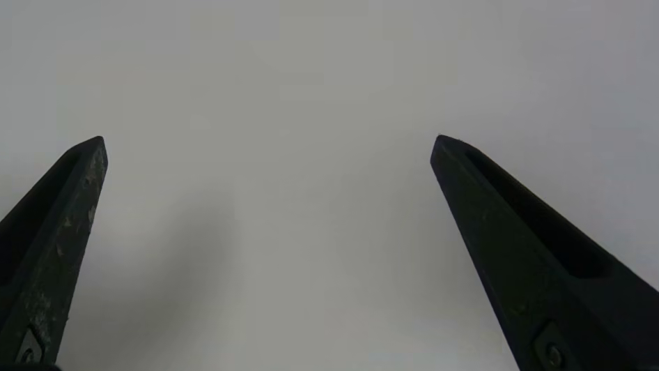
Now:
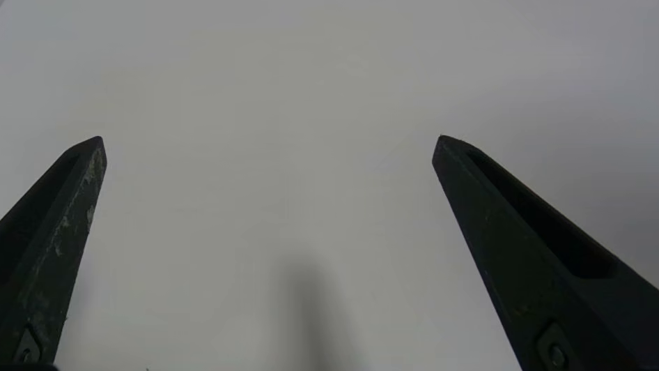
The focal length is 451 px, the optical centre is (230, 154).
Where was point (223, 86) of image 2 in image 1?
[190, 108]
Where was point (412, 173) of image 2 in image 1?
[357, 213]
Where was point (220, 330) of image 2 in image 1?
[217, 358]
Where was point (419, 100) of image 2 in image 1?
[366, 131]
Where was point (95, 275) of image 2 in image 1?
[113, 317]
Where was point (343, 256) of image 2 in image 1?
[304, 294]
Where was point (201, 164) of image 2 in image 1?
[182, 204]
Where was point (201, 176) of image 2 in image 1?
[184, 216]
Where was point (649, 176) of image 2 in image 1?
hidden
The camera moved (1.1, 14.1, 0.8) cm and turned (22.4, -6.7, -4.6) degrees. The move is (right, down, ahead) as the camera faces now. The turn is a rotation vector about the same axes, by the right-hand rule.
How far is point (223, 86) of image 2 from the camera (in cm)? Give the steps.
Match in image 1: (190, 108)
Lens distortion: small
Without the rotation = (190, 108) rotated by (-22.4, 6.7, 4.6) degrees = (240, 287)
Disparity in y = 287 - 86 = 201 px
Pixels from centre = 287 - 154 = 133 px
Depth = (focal length × move down - pixels from centre × move ahead) / disparity = (451 × 14.1 - 133 × 0.8) / 201 = (6359.1 - 106.4) / 201 = 6252.7 / 201 = 31.1 cm
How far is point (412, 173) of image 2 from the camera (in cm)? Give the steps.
Match in image 1: (357, 213)
Lens distortion: small
Without the rotation = (357, 213) rotated by (-22.4, 6.7, 4.6) degrees = (427, 436)
Disparity in y = 436 - 173 = 263 px
Pixels from centre = 436 - 154 = 282 px
Depth = (focal length × move down - pixels from centre × move ahead) / disparity = (451 × 14.1 - 282 × 0.8) / 263 = (6359.1 - 225.6) / 263 = 6133.5 / 263 = 23.3 cm
